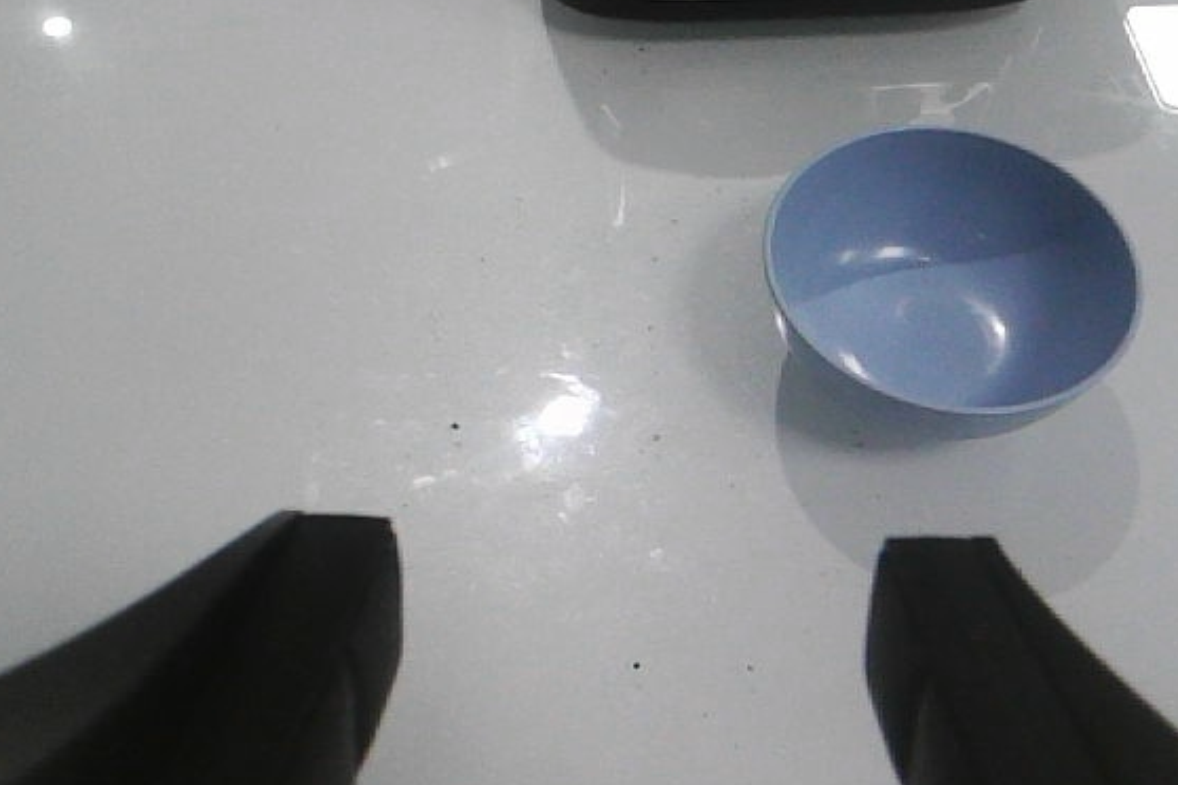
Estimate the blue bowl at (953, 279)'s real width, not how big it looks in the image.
around 13.3 cm

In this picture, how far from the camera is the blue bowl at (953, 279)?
around 43.1 cm

